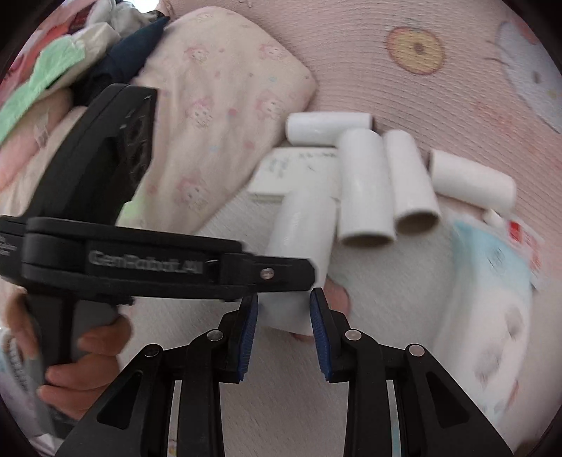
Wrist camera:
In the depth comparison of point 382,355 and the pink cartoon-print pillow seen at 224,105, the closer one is point 382,355.
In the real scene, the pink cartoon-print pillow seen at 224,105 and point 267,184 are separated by 11.0 centimeters, point to point.
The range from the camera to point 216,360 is 6.6 centimeters.
